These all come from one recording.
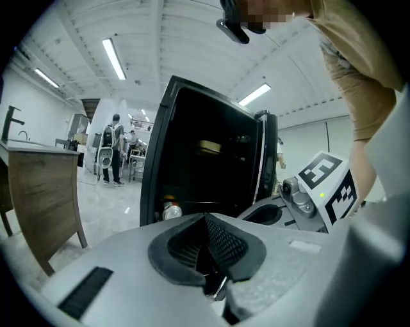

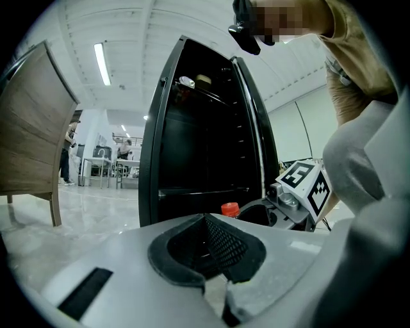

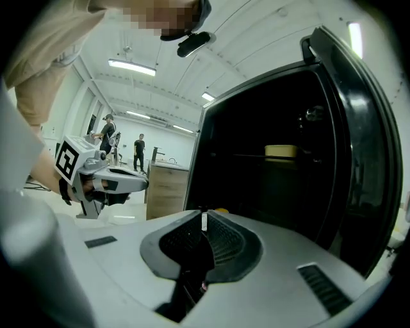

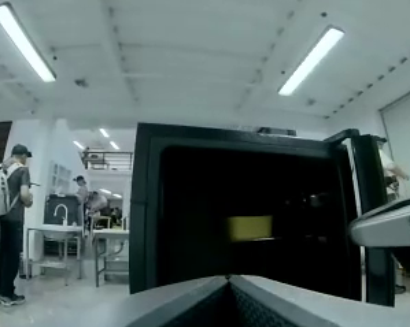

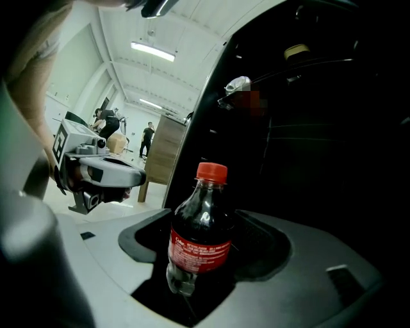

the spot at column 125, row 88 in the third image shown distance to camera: 101.1 inches
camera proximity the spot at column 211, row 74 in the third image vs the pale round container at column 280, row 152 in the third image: the pale round container at column 280, row 152 in the third image
